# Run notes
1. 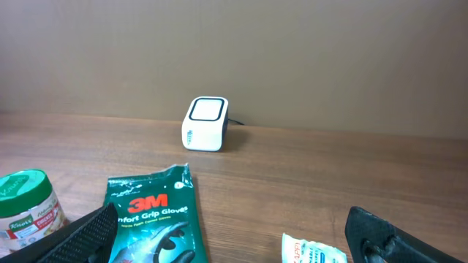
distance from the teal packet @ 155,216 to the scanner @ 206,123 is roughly 230 mm
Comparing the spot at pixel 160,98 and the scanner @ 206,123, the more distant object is the spot at pixel 160,98.
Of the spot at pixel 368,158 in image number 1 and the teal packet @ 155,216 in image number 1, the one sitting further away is the spot at pixel 368,158 in image number 1.
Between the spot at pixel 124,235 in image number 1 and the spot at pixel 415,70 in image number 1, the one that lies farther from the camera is the spot at pixel 415,70 in image number 1.
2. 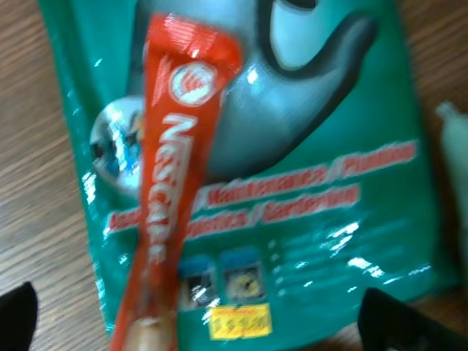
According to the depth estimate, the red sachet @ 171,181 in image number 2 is 121 mm from the camera.
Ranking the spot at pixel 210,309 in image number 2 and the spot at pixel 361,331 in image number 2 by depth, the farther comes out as the spot at pixel 210,309 in image number 2.
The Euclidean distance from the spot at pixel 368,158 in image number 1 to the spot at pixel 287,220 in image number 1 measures 255 mm.
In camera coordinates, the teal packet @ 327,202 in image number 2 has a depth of 136 mm.
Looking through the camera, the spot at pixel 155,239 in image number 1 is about 288 mm away.
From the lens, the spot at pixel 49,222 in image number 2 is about 127 mm away.
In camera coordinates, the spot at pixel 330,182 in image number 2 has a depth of 136 mm.
